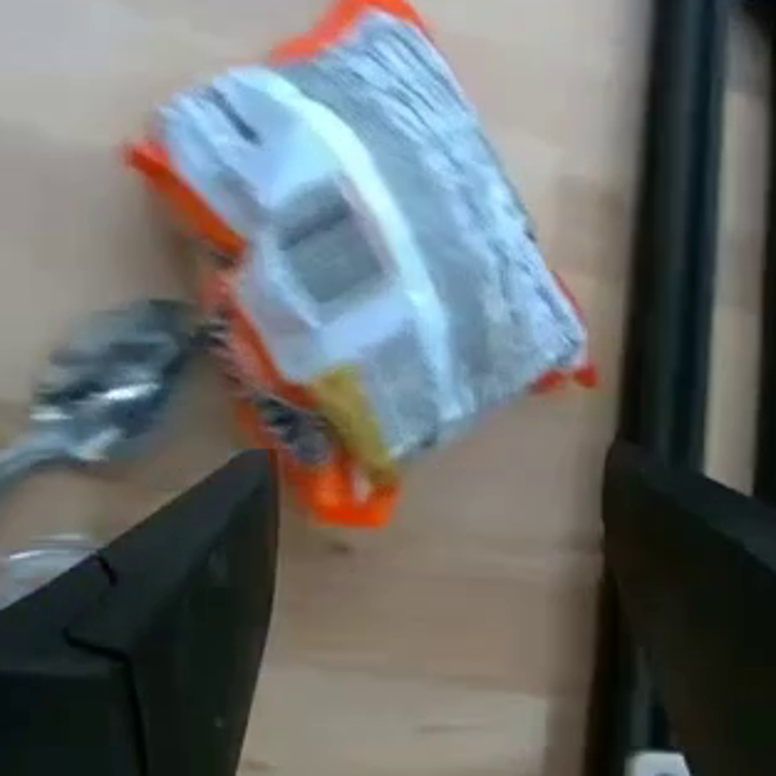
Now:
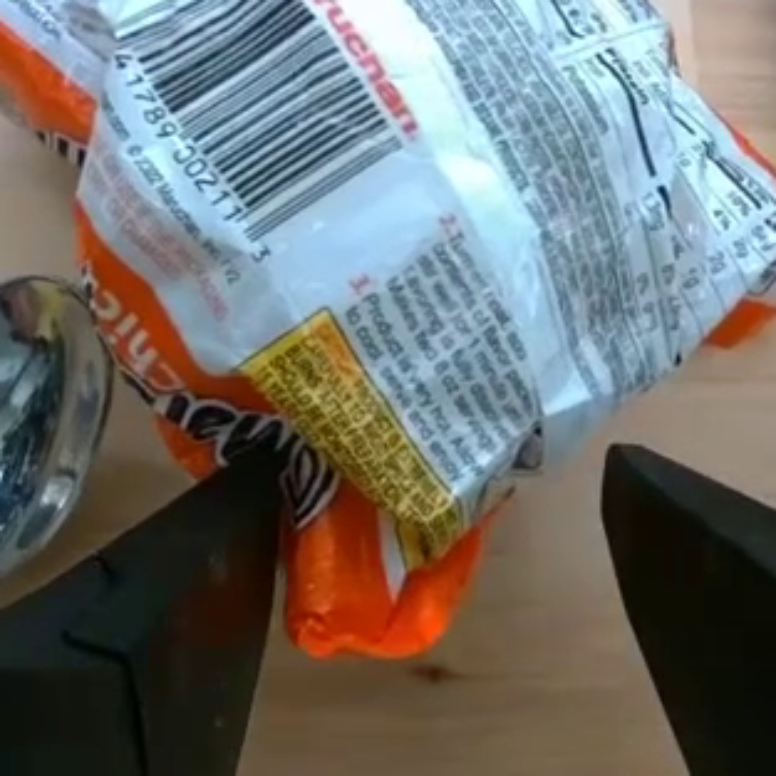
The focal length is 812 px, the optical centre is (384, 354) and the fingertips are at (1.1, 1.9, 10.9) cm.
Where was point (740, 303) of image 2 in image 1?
[545, 371]
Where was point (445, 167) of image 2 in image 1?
[410, 294]
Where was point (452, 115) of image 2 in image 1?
[416, 268]
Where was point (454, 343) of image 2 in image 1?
[403, 380]
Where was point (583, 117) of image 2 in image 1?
[477, 272]
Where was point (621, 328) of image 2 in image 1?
[483, 380]
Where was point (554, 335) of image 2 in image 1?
[450, 381]
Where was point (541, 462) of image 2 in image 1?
[435, 443]
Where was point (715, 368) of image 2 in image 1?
[529, 404]
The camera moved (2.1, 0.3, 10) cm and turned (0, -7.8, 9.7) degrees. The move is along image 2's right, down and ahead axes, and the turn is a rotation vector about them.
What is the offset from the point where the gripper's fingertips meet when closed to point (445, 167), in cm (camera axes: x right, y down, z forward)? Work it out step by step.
Same point in image 1: (410, 294)
Lens distortion: small
Without the rotation = (410, 294) rotated by (0, 7.8, -9.7) degrees = (511, 280)
Shift in y = 280 − 167 = 113 px
Pixels from centre = 280 − 354 = -74 px
Depth = (focal length × move down − pixels from centre × move ahead) ÷ shift = (812 × 0.3 − (-74) × 10) ÷ 113 = (243.6 − (-740)) ÷ 113 = 983.6 ÷ 113 = 8.7 cm
Right of the camera = (x − centre x) × depth ÷ focal length = (445 − 384) × 8.7 ÷ 812 = 0.7 cm
Down from the camera = (y − centre y) × depth ÷ focal length = (167 − 354) × 8.7 ÷ 812 = -2.0 cm
Offset = (right, down, depth) − fingertips = (0.7, -2.0, 8.7) − (1.1, 1.9, 10.9) = (-0.4, -3.9, -2.2) cm
Between the fingers? no
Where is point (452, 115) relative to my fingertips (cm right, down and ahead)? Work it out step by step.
Same point in image 1: (416, 268)
Lens distortion: small
Without the rotation = (416, 268) rotated by (0, 7.8, -9.7) degrees = (512, 253)
Shift in y = 253 − 115 = 138 px
Pixels from centre = 253 − 354 = -101 px
Depth = (focal length × move down − pixels from centre × move ahead) ÷ shift = (812 × 0.3 − (-101) × 10) ÷ 138 = (243.6 − (-1010)) ÷ 138 = 1253.6 ÷ 138 = 9.1 cm
Right of the camera = (x − centre x) × depth ÷ focal length = (452 − 384) × 9.1 ÷ 812 = 0.8 cm
Down from the camera = (y − centre y) × depth ÷ focal length = (115 − 354) × 9.1 ÷ 812 = -2.7 cm
Offset = (right, down, depth) − fingertips = (0.8, -2.7, 9.1) − (1.1, 1.9, 10.9) = (-0.3, -4.6, -1.8) cm
Between the fingers? no
